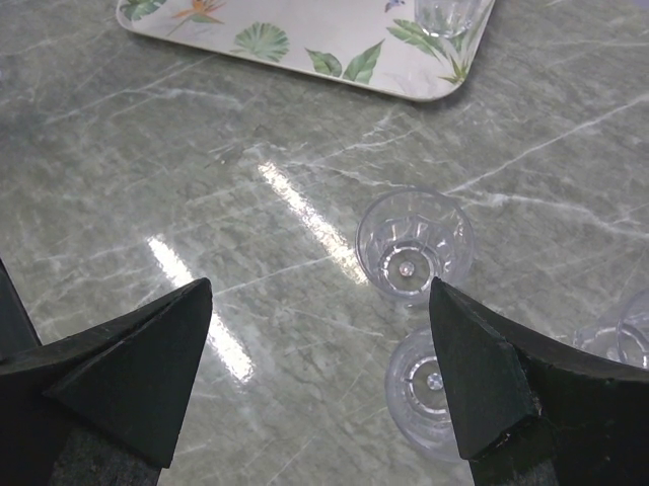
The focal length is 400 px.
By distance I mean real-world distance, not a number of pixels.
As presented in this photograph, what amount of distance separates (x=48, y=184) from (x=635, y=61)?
25.53 inches

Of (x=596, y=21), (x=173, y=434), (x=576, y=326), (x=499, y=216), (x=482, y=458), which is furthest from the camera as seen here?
(x=596, y=21)

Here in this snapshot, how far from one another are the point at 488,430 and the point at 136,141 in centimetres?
47.5

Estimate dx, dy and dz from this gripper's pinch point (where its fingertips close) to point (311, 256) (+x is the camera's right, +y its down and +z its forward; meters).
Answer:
(-0.014, -0.003, 0.234)

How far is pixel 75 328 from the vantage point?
0.39 meters

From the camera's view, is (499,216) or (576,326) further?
(499,216)

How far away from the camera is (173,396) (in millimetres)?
114

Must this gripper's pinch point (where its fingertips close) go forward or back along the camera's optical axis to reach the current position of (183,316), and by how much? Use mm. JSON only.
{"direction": "back", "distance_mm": 28}

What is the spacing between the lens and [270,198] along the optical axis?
0.41 meters

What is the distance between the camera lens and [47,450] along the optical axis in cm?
6.7

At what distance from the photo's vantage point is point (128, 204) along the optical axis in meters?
0.43

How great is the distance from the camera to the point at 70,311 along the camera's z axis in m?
0.40

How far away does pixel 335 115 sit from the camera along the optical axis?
43.0 centimetres

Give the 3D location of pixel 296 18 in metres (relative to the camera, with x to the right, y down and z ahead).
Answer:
(-0.042, -0.264, 0.471)

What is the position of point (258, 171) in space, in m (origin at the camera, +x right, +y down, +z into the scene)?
(-0.078, -0.073, 0.421)

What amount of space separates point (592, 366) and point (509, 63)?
1.423 ft

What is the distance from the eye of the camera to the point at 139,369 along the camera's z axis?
9.5 cm

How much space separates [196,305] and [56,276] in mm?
373

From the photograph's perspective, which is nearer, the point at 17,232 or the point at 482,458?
the point at 482,458

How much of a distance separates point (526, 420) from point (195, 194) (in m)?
0.40

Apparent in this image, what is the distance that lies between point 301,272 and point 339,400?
0.389ft

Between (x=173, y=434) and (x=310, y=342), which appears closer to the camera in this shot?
(x=173, y=434)

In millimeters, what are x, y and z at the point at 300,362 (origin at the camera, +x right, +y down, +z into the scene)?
(-28, 109, 354)

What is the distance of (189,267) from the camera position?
0.40 m

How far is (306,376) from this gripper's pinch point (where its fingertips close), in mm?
225

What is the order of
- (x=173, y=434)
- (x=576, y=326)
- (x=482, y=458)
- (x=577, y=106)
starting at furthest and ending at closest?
(x=577, y=106) → (x=576, y=326) → (x=173, y=434) → (x=482, y=458)

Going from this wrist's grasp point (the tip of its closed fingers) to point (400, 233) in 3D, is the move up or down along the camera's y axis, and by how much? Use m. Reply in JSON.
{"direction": "up", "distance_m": 0.025}
